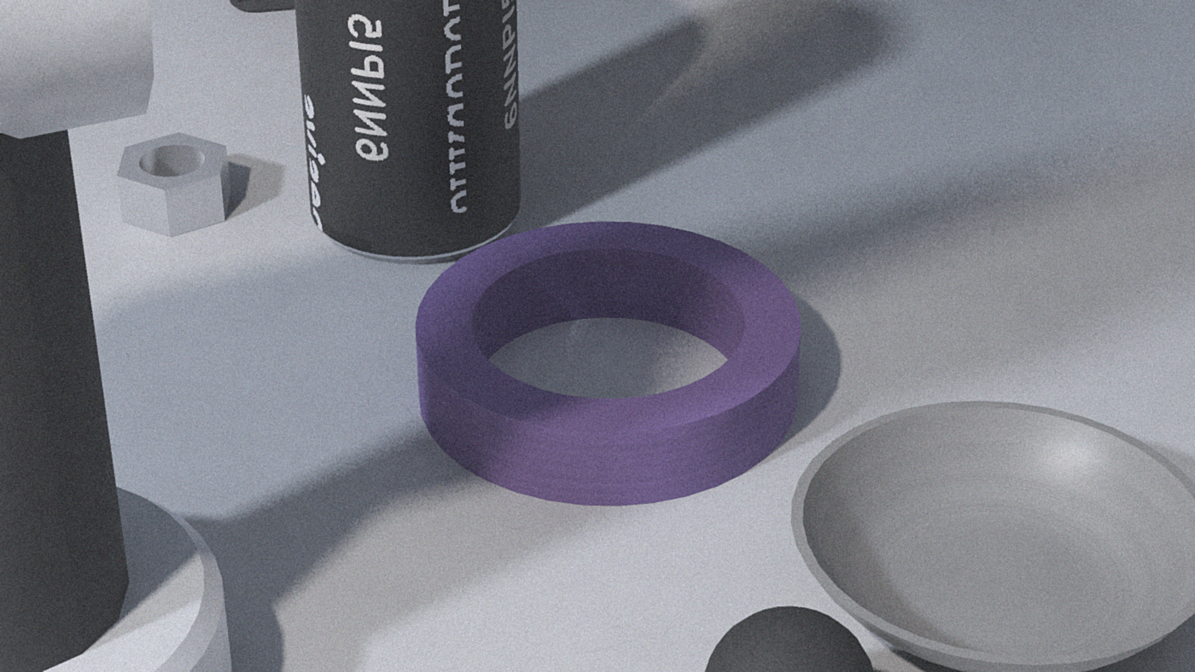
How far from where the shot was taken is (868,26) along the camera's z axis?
0.892 metres

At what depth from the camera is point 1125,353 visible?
2.347ft

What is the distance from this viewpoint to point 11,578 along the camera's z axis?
1.742ft

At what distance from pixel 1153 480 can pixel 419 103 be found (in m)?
0.238

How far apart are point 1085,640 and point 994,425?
7.2 centimetres

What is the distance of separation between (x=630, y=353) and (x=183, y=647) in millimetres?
201

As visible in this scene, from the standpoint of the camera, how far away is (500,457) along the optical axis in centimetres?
65.7

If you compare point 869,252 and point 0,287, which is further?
point 869,252

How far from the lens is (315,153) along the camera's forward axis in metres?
0.748

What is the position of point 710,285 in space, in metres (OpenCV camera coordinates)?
(0.032, -0.015, 0.709)

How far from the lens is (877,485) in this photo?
2.110ft

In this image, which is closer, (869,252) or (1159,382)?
(1159,382)

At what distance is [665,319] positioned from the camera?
28.62 inches

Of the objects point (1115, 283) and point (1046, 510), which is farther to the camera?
point (1115, 283)

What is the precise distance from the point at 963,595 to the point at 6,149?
0.267 m

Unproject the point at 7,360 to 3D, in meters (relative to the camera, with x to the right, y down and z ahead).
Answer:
(-0.120, 0.005, 0.505)

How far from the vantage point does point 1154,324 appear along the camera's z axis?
728 millimetres

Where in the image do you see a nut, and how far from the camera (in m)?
[174,184], 0.763 m
